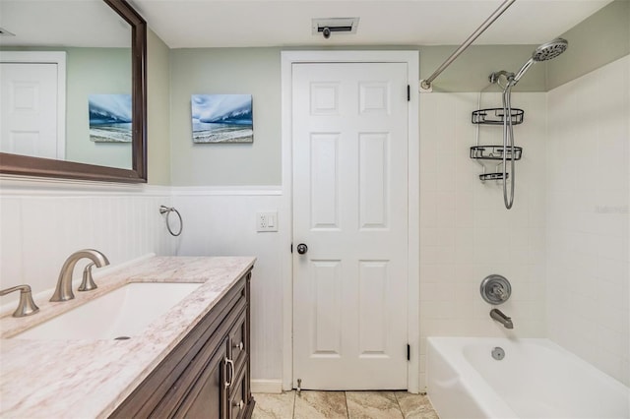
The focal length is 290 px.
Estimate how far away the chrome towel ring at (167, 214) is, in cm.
182.5
